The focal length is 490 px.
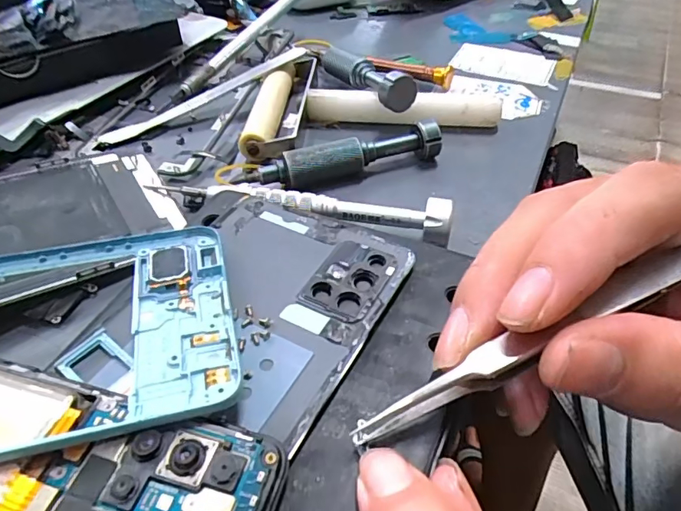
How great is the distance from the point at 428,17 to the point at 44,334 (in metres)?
0.327

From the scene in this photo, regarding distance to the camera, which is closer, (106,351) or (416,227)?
(106,351)

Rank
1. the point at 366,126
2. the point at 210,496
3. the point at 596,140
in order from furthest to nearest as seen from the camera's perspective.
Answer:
1. the point at 596,140
2. the point at 366,126
3. the point at 210,496

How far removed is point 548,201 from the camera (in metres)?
0.143

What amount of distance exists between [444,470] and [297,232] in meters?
0.095

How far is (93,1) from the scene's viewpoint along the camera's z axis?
0.296m

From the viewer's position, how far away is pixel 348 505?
0.115 meters

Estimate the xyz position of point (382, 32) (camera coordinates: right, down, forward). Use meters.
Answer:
(0.030, -0.162, 0.360)

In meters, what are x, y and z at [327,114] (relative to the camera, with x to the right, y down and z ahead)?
(-0.007, -0.073, 0.257)

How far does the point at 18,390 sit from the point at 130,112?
0.618 feet

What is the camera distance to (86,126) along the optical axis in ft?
0.860

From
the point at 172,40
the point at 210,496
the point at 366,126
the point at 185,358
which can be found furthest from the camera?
the point at 172,40

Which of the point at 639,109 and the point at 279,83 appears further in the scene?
the point at 639,109

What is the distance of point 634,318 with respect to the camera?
119 mm

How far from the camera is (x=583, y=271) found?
4.47 inches

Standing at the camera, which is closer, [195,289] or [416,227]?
[195,289]

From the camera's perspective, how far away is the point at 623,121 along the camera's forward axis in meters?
1.575

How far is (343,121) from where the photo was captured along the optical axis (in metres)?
0.259

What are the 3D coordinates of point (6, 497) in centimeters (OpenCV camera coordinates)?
(-7.1, 5.1, 10.5)

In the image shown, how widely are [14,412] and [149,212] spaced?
103mm

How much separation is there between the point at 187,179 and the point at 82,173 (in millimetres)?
44

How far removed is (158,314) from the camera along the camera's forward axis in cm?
14.3

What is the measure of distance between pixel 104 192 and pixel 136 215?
0.020 m
